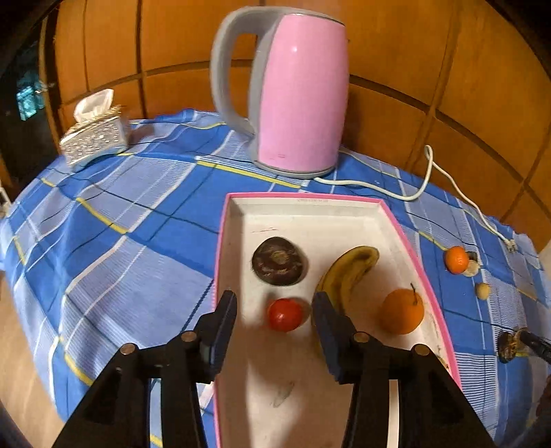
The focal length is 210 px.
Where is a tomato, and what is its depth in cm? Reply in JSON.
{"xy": [285, 314], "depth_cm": 14.2}
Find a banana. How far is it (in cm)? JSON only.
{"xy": [348, 272], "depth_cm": 16.5}
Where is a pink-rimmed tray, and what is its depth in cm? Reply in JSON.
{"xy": [310, 210], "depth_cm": 23.7}
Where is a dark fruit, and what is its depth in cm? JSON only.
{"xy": [279, 260], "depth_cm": 17.1}
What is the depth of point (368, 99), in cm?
32.5
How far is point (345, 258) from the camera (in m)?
0.174
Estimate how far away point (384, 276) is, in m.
0.195
